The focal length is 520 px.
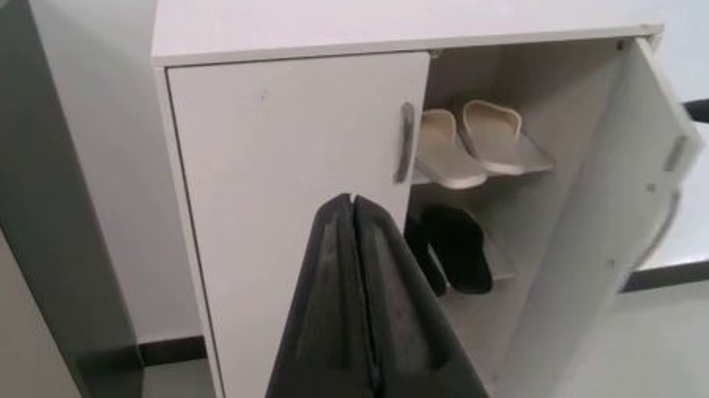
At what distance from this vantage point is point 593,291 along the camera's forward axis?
0.64 m

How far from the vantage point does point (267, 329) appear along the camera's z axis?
64.9 cm

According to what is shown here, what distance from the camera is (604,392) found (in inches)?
41.93

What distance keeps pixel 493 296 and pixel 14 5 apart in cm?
79.2

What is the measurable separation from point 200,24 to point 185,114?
94mm

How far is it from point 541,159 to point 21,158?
2.053 feet

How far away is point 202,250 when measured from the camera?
0.54 m

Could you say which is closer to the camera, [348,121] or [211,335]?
[348,121]

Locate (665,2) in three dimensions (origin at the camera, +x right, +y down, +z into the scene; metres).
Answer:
(0.482, -0.305, 0.876)

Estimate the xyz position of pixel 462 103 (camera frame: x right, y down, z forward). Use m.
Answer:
(0.153, -0.138, 0.783)

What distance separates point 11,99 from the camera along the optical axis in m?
0.52

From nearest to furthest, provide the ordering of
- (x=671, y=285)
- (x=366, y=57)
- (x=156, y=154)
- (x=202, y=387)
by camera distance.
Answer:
1. (x=366, y=57)
2. (x=156, y=154)
3. (x=202, y=387)
4. (x=671, y=285)

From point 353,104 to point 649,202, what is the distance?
312mm

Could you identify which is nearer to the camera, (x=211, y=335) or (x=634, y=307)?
(x=211, y=335)

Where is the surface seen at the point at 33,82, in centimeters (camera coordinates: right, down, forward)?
(-37.9, -13.8, 59.0)

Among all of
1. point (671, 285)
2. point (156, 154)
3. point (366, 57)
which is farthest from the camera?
point (671, 285)

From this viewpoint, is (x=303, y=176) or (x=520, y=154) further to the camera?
(x=520, y=154)

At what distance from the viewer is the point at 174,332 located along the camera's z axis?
99.7 cm

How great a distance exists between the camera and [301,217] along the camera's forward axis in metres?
0.55

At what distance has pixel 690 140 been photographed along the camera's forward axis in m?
0.49

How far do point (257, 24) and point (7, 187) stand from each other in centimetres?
28.9

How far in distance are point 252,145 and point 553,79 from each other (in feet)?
1.36

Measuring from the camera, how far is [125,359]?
2.871ft
